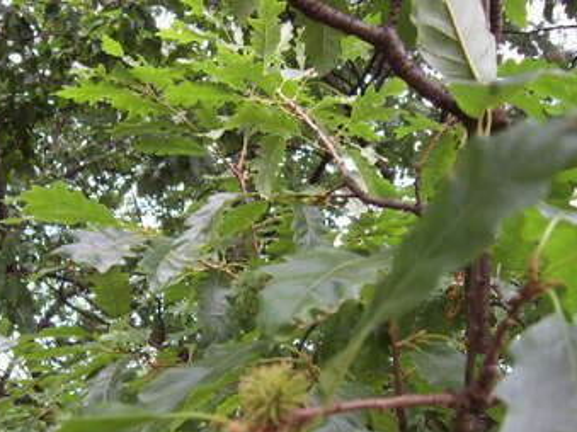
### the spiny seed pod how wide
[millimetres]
26

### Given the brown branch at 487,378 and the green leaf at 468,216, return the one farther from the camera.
brown branch

